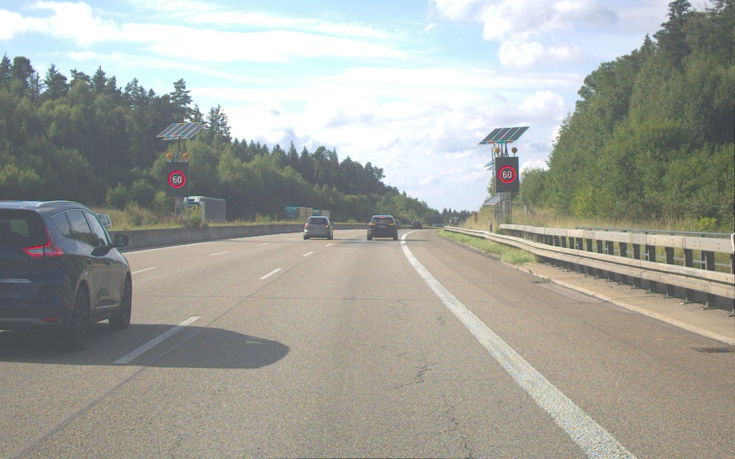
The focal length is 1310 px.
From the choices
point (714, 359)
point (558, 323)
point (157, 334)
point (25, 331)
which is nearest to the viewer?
point (25, 331)

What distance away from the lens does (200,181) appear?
78720mm

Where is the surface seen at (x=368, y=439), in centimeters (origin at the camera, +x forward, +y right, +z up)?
(894, 2, -146)

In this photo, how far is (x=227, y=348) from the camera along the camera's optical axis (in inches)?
589

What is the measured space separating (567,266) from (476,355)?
21609mm

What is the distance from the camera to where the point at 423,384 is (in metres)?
11.7

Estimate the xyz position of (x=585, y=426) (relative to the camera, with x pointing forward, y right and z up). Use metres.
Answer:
(9.62, 1.62, -1.47)

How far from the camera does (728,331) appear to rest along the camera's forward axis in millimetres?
16631

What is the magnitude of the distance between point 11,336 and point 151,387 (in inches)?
55.8

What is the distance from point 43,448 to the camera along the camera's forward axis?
338 inches

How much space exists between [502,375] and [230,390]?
110 inches

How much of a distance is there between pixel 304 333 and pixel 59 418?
743 cm

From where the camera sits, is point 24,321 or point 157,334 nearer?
point 24,321

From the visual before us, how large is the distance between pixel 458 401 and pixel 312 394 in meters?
1.24

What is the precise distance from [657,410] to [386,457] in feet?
10.1

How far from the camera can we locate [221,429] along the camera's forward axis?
9.39 metres

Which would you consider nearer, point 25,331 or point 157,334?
point 25,331

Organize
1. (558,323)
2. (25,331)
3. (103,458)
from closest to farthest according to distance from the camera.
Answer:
(103,458) < (25,331) < (558,323)

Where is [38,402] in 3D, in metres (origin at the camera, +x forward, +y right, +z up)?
(10.55, -2.62, -1.42)

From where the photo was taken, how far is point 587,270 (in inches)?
1289

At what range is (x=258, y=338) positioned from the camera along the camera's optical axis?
53.0ft

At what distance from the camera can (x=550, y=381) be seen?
40.2 ft

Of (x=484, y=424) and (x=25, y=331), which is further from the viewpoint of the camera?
(x=25, y=331)
